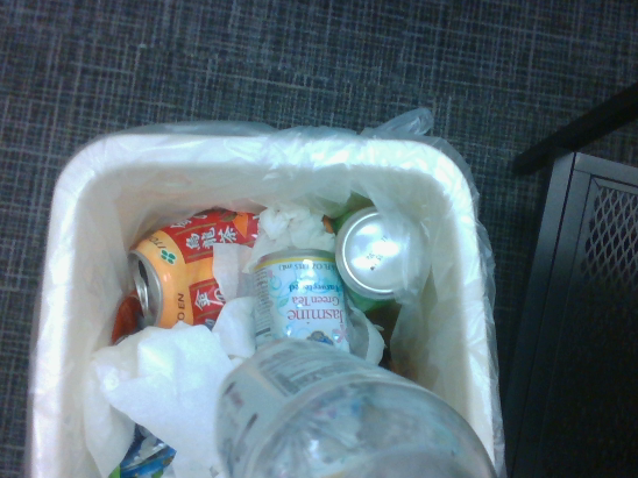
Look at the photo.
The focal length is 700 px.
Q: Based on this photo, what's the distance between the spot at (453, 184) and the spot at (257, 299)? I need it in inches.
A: approximately 6 inches
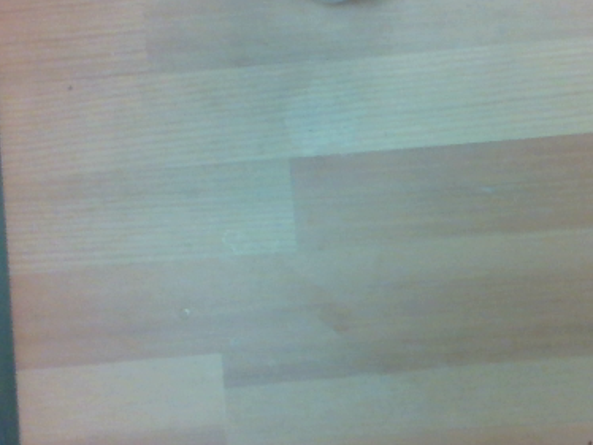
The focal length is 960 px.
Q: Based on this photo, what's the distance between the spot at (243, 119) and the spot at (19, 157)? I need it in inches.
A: approximately 4 inches
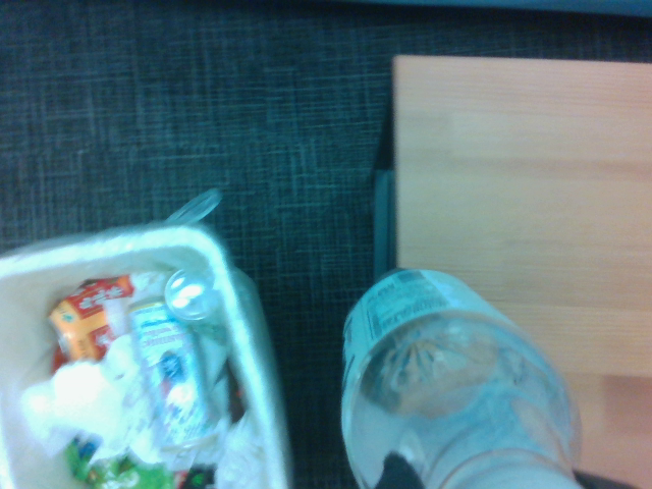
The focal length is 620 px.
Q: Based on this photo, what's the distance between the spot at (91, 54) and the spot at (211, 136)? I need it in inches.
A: approximately 9 inches
